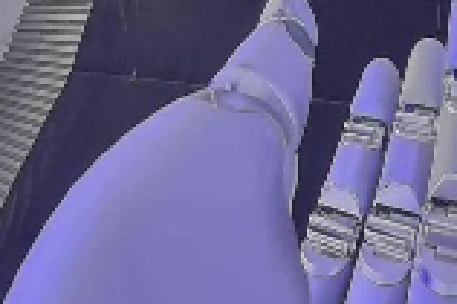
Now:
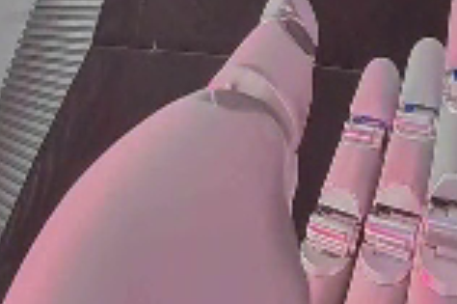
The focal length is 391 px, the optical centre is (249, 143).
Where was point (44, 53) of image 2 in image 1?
[24, 76]
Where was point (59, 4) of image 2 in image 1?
[41, 28]
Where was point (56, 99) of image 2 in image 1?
[35, 124]
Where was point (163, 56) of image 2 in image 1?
[143, 84]
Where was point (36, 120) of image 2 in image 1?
[14, 143]
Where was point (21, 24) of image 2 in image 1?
[3, 47]
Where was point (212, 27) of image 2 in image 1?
[191, 57]
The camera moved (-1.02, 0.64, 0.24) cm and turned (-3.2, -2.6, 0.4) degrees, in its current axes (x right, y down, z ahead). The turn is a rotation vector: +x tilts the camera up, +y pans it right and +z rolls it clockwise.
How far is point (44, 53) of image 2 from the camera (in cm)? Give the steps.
Same point in image 1: (24, 76)
Lens distortion: too large to triangulate
Estimated depth ≈ 137.4 cm
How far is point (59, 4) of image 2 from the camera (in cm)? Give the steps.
Same point in image 1: (41, 28)
Lens distortion: too large to triangulate
Estimated depth ≈ 141.9 cm
